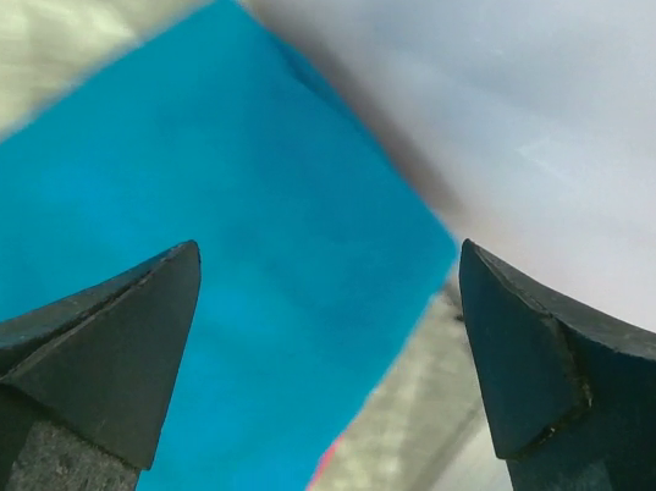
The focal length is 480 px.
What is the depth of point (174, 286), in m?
0.13
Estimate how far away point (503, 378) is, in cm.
10.7
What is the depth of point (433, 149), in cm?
28.1
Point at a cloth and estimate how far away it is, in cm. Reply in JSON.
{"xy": [210, 137], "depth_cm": 24.7}
